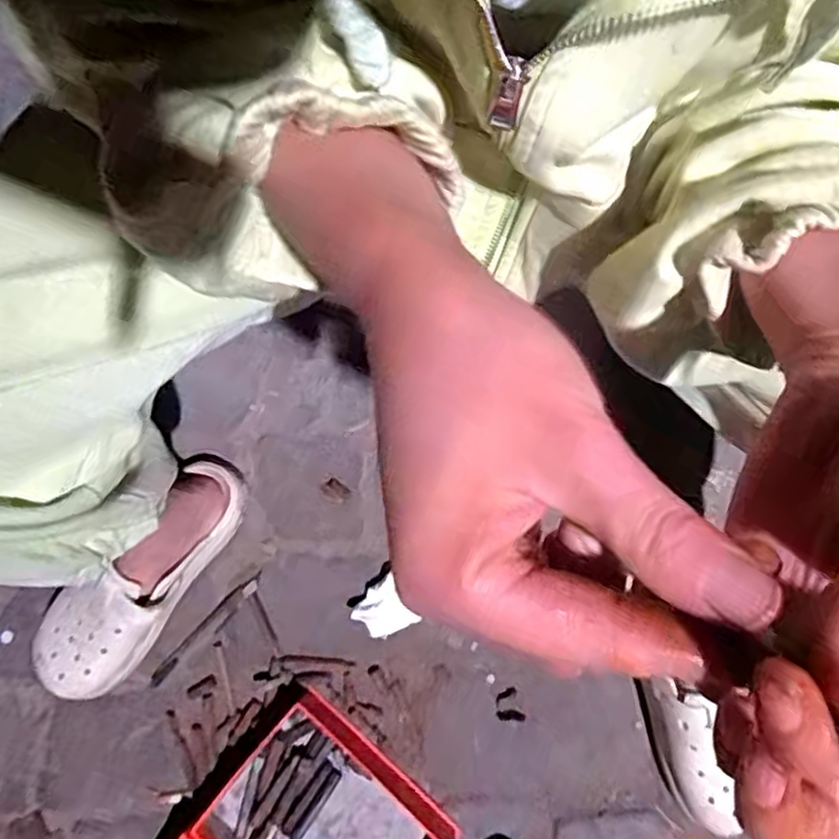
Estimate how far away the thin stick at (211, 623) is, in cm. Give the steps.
Edge pixels: (258, 576), (151, 688)
Actual size ≈ 16.2 cm
Apparent size = sqrt((258 - 151)^2 + (688 - 576)^2) = 155 px
Focal length ≈ 700 px
Distance = focal length * actual size / apparent size = 700 * 16.2 / 155 = 73.2 cm
